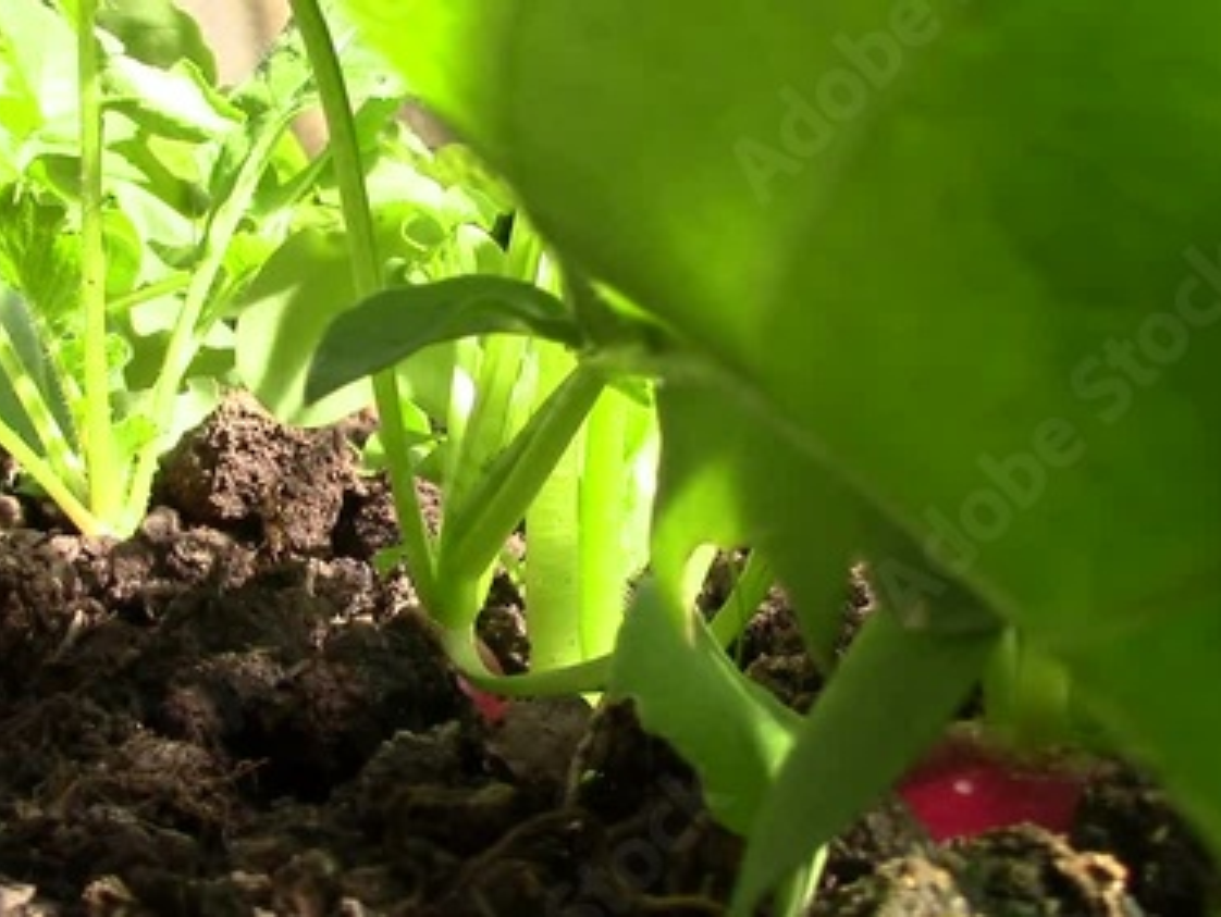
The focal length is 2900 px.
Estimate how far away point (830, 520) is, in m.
0.207
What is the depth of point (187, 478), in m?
0.349
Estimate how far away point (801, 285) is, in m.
0.198
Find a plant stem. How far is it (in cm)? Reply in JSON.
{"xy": [197, 301], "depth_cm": 33.8}
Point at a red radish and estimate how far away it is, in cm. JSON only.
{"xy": [987, 791], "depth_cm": 25.0}
